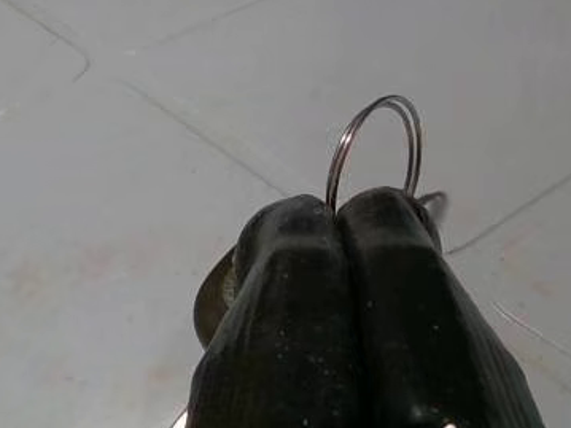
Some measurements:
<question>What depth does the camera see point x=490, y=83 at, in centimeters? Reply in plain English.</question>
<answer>Looking through the camera, point x=490, y=83 is about 14.9 centimeters away.</answer>
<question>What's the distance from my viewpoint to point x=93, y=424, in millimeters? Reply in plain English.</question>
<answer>Along the camera's viewing axis, point x=93, y=424 is 103 millimeters out.</answer>
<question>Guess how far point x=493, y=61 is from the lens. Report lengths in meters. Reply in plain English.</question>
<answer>Looking through the camera, point x=493, y=61 is about 0.155 meters away.</answer>
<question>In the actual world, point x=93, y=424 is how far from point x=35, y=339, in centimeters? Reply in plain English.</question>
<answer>As the crow flies, point x=93, y=424 to point x=35, y=339 is 2.2 centimeters.</answer>
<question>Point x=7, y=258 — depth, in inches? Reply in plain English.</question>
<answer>The distance from the camera to point x=7, y=258 is 5.1 inches.</answer>
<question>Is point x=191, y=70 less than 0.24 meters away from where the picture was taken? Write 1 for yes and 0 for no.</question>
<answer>1</answer>
